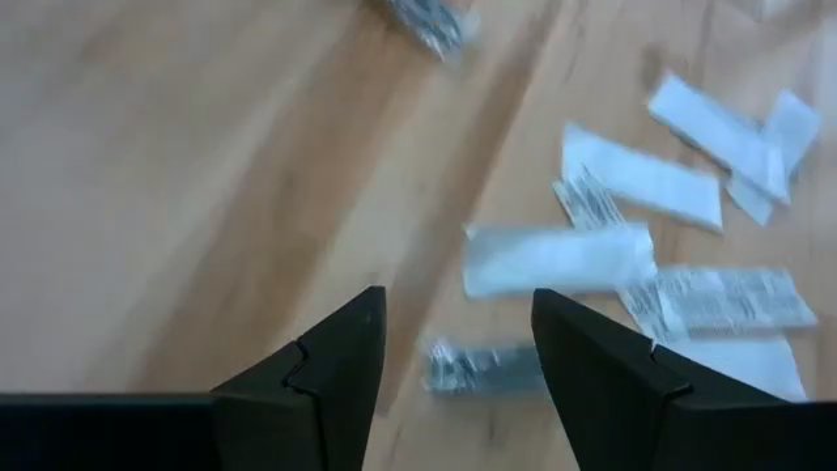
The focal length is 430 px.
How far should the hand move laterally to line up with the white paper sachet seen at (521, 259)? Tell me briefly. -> Roughly 1.2 inches to the right.
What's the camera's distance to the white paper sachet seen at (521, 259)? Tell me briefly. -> Approximately 6.8 inches.
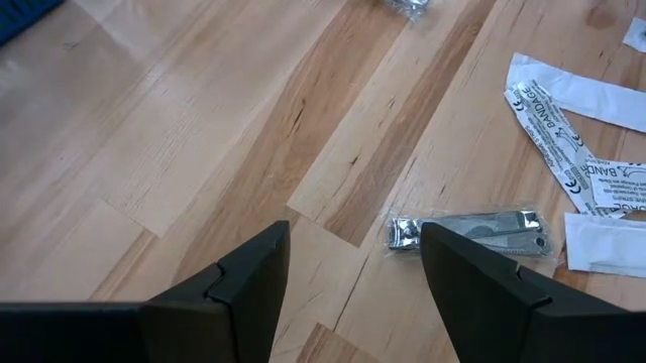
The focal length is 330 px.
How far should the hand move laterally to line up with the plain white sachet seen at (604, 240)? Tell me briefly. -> Roughly 5.1 inches to the right.
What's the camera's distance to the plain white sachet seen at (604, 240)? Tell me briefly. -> Approximately 6.4 inches.
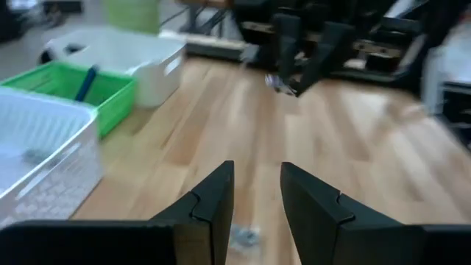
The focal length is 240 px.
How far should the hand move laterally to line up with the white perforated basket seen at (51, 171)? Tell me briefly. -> Roughly 6.4 inches to the left.
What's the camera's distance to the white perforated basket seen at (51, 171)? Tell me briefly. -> Approximately 7.6 inches.
